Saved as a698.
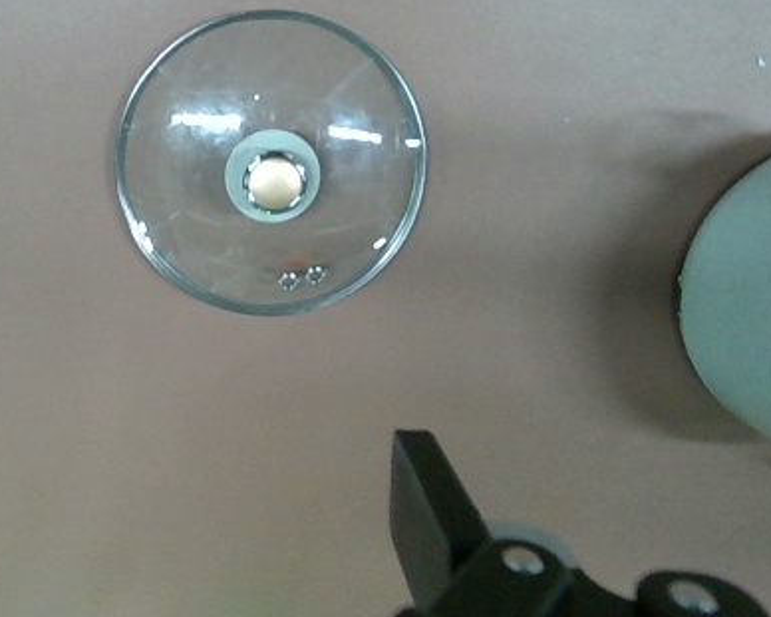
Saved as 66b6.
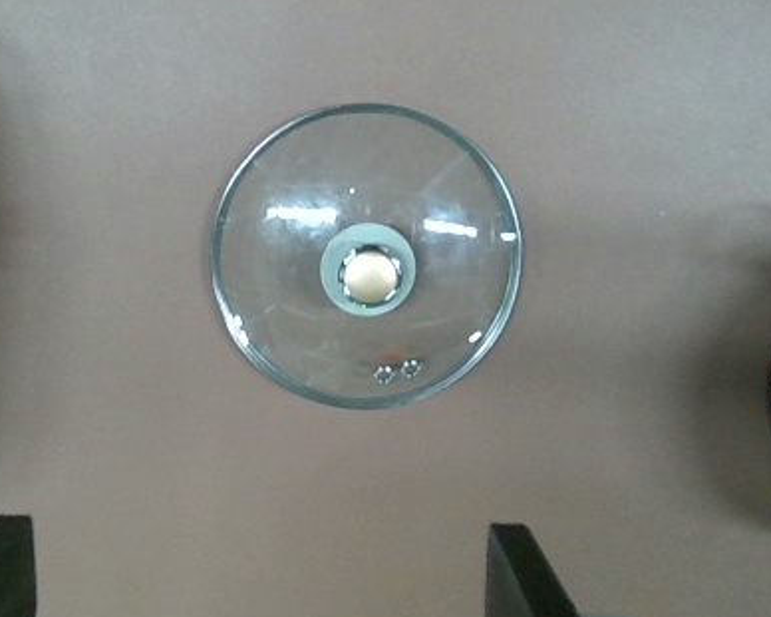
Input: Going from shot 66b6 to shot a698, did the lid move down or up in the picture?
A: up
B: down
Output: A
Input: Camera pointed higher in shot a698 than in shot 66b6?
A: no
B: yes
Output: A
